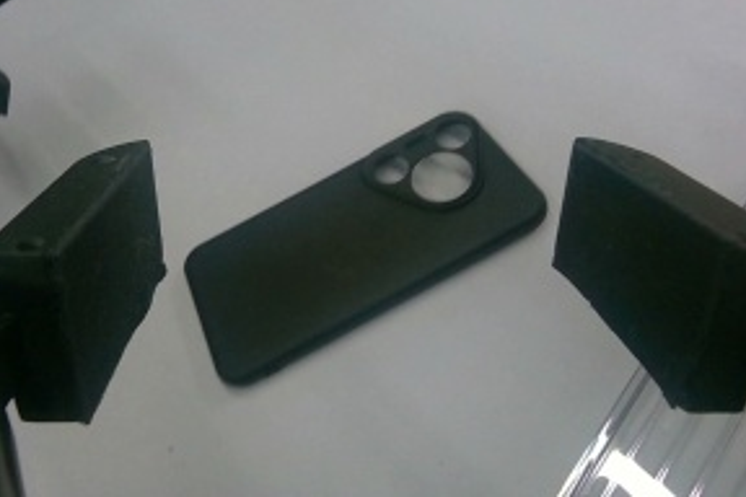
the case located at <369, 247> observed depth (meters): 0.256
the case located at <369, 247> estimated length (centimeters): 16.3
